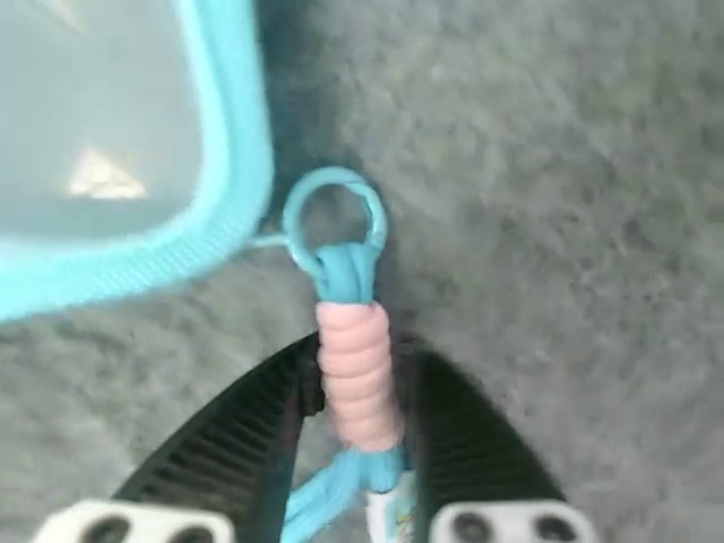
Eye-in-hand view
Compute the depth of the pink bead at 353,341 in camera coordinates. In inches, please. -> 4.3
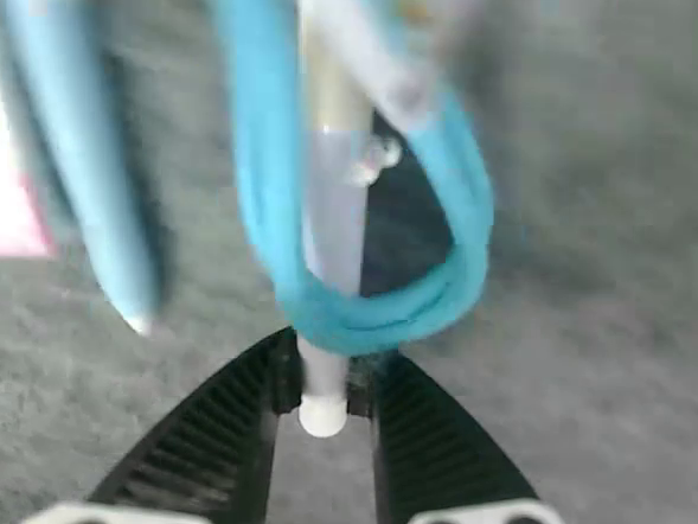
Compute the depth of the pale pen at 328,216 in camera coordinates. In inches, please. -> 3.8
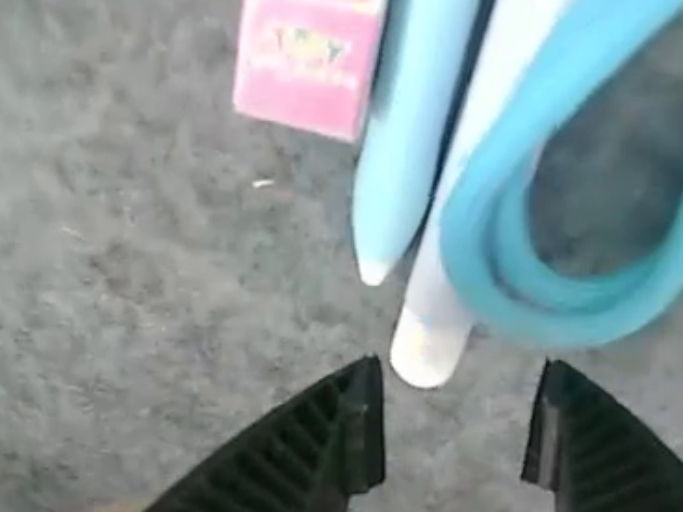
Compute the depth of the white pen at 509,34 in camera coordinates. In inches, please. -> 4.3
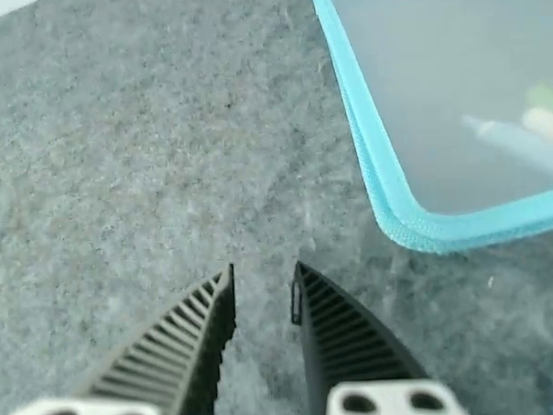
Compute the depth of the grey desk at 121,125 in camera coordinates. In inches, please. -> 11.3
